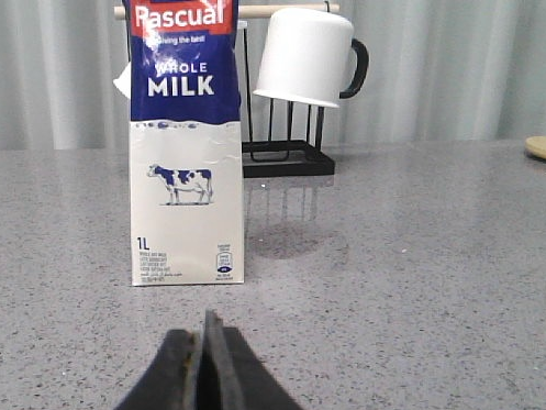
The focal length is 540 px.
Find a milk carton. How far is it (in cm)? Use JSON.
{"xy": [184, 125], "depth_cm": 31.0}
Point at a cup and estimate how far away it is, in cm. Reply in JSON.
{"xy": [308, 41], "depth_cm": 53.3}
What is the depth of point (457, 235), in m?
0.435
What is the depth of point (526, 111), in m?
0.809
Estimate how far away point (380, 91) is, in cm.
77.8
